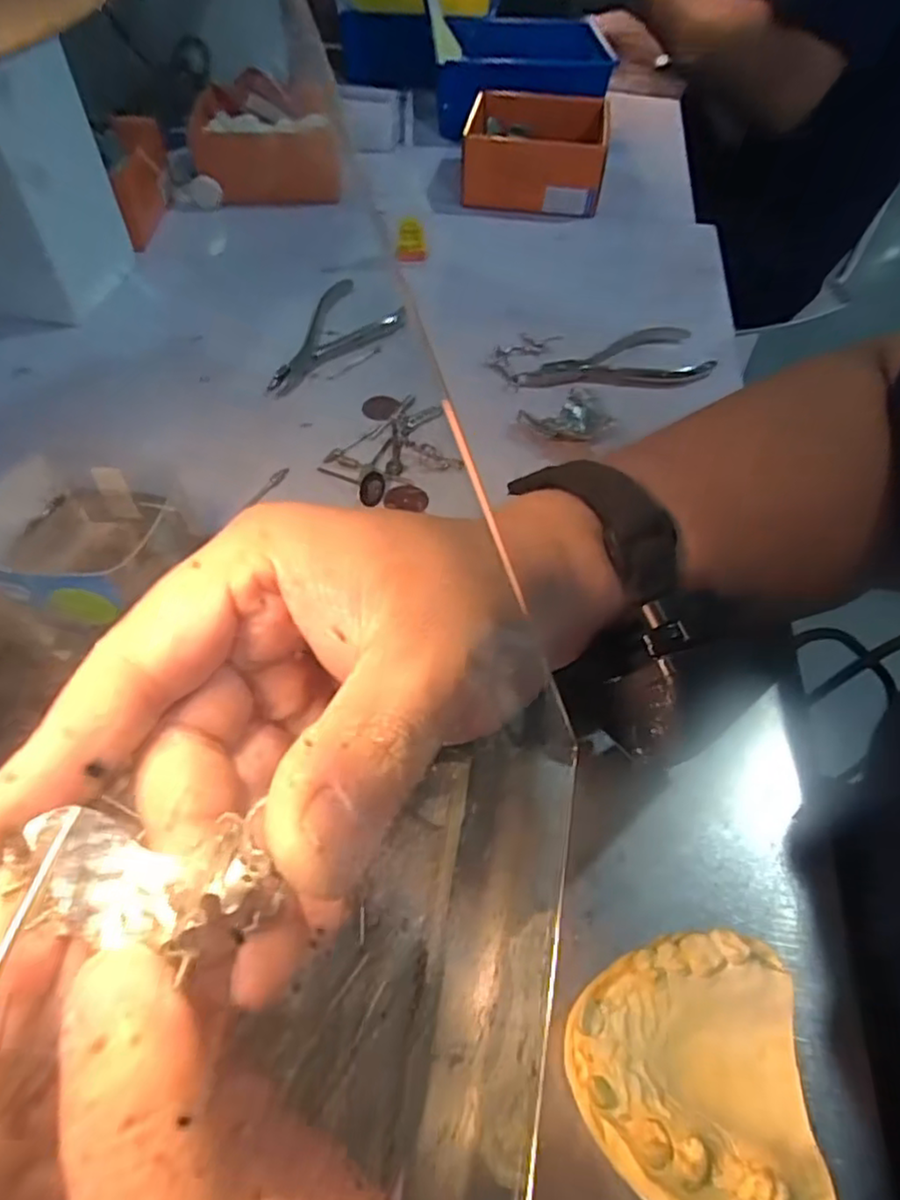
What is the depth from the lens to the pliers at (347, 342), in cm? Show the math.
Edges: (267, 389), (404, 311)
True span parallel to the image plane ≈ 10.2 cm
Span in the image = √((404 − 267)² + (389 − 311)²) = 158 px
Focal length ≈ 660 px
Distance from the camera = focal length × true span ÷ span in the image = 660 × 10.2 ÷ 158 = 42.6 cm
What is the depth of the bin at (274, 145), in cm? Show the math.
Edges: (187, 138), (339, 138)
True span parallel to the image plane ≈ 12.9 cm
Span in the image = 339 − 187 = 152 px
Distance from the camera = focal length × true span ÷ span in the image = 660 × 12.9 ÷ 152 = 56.0 cm
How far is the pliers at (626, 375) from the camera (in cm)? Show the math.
Edges: (512, 375), (708, 375)
True span parallel to the image plane ≈ 12.5 cm
Span in the image = 708 − 512 = 196 px
Distance from the camera = focal length × true span ÷ span in the image = 660 × 12.5 ÷ 196 = 42.1 cm
